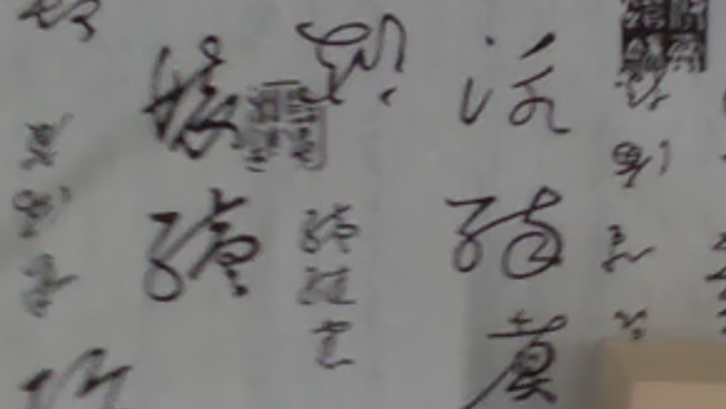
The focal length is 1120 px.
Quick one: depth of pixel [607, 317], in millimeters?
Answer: Roughly 397 millimetres
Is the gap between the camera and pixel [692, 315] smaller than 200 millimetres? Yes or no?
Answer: No
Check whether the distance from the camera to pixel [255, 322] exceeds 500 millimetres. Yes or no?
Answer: No
